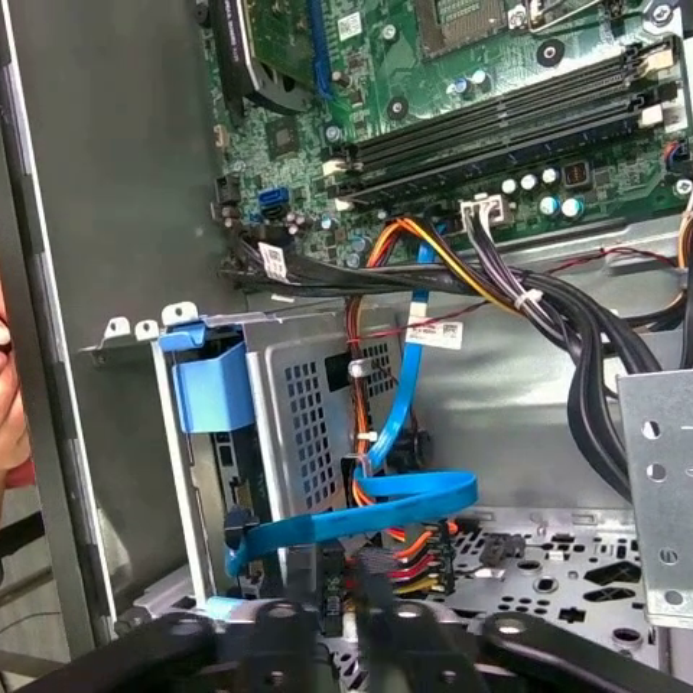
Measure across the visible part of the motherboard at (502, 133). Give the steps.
Real span ≈ 25.2 cm
Opposite edges: (214, 133), (692, 133)
Span in the image = 692 - 214 = 478 px
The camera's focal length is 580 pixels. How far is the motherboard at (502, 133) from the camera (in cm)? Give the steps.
Depth = focal length * real span / span in the image = 580 * 25.2 / 478 = 30.6 cm
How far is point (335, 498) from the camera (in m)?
0.25
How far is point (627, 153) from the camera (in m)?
0.25
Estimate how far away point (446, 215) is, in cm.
27.7
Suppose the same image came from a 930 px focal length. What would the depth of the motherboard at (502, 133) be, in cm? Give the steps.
Depth = focal length * real span / span in the image = 930 * 25.2 / 478 = 49.0 cm
